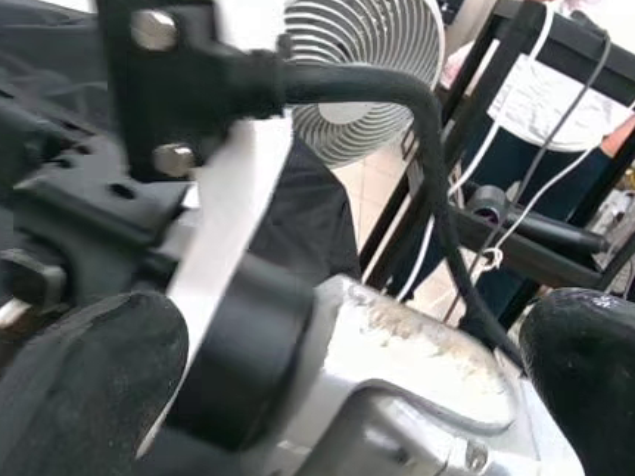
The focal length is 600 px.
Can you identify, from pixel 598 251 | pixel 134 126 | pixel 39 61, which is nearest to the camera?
pixel 134 126

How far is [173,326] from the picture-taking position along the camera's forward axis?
9.5cm

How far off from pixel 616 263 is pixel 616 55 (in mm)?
280

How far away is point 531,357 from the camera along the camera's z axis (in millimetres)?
101

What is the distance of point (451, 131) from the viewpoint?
0.832 metres

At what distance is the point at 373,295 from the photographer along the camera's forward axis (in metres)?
0.164

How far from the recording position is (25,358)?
69mm

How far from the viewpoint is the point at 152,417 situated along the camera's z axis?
8.7 centimetres

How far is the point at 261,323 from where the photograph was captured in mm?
143

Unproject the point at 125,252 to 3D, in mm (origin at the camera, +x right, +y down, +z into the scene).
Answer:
(-39, 3, 122)

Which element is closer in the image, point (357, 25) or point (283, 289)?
point (283, 289)

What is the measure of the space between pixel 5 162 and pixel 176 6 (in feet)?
0.234

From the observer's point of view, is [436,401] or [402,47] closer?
[436,401]

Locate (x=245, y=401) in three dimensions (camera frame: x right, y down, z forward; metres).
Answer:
(-0.017, 0.039, 0.140)

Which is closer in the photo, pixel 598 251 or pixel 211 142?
pixel 211 142

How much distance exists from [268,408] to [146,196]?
58mm

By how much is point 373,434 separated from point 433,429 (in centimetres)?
1.5

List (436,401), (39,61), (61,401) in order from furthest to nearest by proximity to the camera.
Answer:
(39,61), (436,401), (61,401)

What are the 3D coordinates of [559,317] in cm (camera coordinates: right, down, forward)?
(3.8, 1.3, 9.5)

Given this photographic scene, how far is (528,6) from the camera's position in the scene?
0.729 meters

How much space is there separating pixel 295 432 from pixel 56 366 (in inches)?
3.42

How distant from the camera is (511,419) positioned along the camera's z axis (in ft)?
0.513

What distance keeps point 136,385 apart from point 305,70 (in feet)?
0.208
